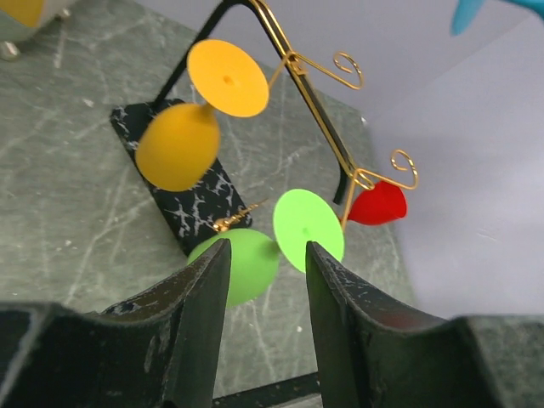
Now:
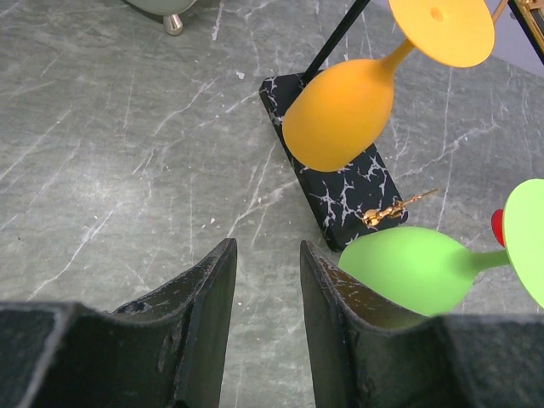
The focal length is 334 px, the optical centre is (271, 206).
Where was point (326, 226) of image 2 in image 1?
[182, 237]
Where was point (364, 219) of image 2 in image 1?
[214, 228]
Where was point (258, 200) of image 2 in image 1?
[115, 219]
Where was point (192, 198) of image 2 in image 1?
[43, 223]
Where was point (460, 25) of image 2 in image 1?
[244, 88]
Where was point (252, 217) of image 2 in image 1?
[109, 235]
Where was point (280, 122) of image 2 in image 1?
[133, 147]
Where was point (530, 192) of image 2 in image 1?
[291, 198]
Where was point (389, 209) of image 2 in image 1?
[233, 217]
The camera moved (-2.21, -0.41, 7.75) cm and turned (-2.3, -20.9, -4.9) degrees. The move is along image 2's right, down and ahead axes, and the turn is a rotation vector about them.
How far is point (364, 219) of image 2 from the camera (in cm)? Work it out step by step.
Match in image 1: (214, 228)
Lens distortion: small
With the camera's turn undone = (214, 228) rotated by (2.3, 20.9, 4.9) degrees = (336, 215)
Disparity in x = 336 - 364 = -28 px
Pixels from centre = 336 - 271 = 65 px
Depth = (focal length * move right - pixels from centre * move ahead) / disparity = (334 * (-2.21) - 65 * 7.75) / (-28) = (-738.14 - 503.75) / (-28) = -1241.89 / (-28) = 44.4 cm
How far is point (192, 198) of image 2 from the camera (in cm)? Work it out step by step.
Match in image 1: (43, 223)
Lens distortion: small
With the camera's turn undone = (43, 223) rotated by (2.3, 20.9, 4.9) degrees = (191, 196)
Disparity in y = 196 - 198 = -2 px, too small to triangulate
Depth by eye ~ 39.6 cm
